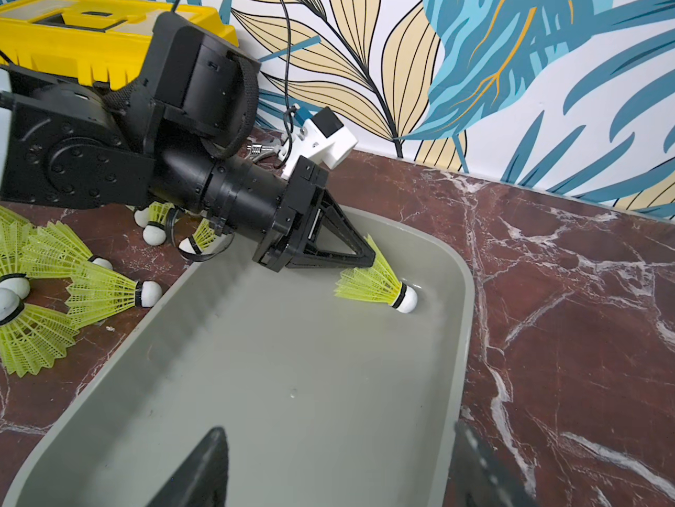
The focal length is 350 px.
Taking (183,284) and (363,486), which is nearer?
(363,486)

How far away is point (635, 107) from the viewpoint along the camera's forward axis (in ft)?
1.440

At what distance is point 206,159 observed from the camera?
272mm

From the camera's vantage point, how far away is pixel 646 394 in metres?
0.326

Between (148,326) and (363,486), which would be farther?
(148,326)

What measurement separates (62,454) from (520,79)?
60.2 cm

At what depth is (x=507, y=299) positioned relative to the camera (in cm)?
39.3

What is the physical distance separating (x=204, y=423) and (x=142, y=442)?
0.050 m

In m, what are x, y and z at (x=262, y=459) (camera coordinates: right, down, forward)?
(-0.061, 0.155, 0.291)

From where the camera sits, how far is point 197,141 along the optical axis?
27.3 cm

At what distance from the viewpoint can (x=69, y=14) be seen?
50.0 cm

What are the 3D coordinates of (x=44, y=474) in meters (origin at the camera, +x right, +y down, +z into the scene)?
(-0.196, 0.138, 0.241)

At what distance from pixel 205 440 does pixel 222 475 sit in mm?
11

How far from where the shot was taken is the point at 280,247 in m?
0.298

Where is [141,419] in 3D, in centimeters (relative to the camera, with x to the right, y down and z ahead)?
(-16.8, 13.2, 30.7)

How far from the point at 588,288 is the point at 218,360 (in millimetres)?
411

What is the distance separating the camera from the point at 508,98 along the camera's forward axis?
1.601 feet

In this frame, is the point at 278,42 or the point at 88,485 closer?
the point at 88,485

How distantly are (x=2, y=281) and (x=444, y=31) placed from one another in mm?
597

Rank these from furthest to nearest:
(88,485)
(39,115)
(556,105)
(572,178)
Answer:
(572,178) → (556,105) → (88,485) → (39,115)

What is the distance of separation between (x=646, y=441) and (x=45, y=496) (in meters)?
0.460

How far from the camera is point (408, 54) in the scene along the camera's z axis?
501 mm

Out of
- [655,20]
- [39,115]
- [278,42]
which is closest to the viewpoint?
[39,115]
